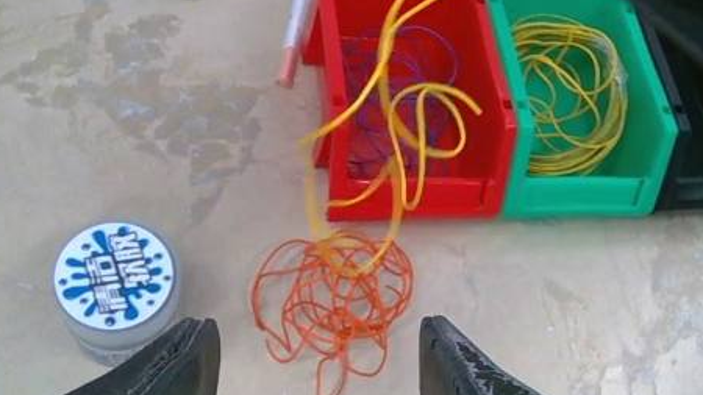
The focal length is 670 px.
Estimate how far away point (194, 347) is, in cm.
12.0
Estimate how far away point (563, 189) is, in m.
0.460
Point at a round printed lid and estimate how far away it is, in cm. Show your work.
Position in the image: (114, 275)
Edges: (54, 288), (174, 264)
Size in pixels = sqrt((174 - 54)^2 + (288 - 264)^2) = 122 px
Actual size: about 5.9 cm
Depth = focal length * actual size / size in pixels = 670 * 5.9 / 122 = 32.4 cm
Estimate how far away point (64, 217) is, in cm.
42.1
